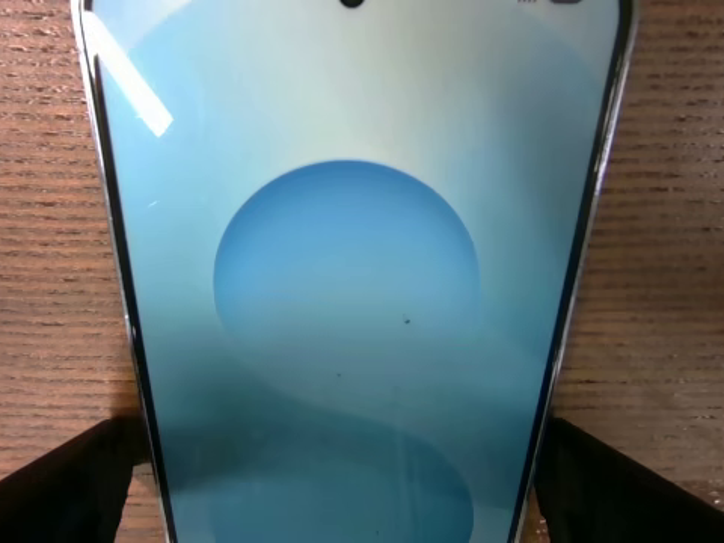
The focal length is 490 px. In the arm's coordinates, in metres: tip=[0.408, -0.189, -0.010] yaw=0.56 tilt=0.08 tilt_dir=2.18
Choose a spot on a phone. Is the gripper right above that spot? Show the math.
Phone: pixel (352, 142)
Spot straight below the gripper: (332, 446)
Gap right in the picture: about 0.003 m
Gap up in the picture: about 0.059 m
Picture right, in the arm's axes = (cos(yaw), sin(yaw)) = (cos(0.56), sin(0.56)) = (0.847, 0.531)
Picture up, in the arm's axes = (-sin(yaw), cos(yaw)) = (-0.531, 0.847)
Move = gap right * picture right + gap up * picture up = 0.003 * (0.847, 0.531) + 0.059 * (-0.531, 0.847) = (-0.029, 0.052) m
New position = tip + move = (0.408, -0.189) + (-0.029, 0.052) = (0.379, -0.137) m
Distance to move = sqrt((-0.029)^2 + 0.052^2) = 0.060 m
Lined up (within 0.02 m)? 0.060 >= 0.02, so no
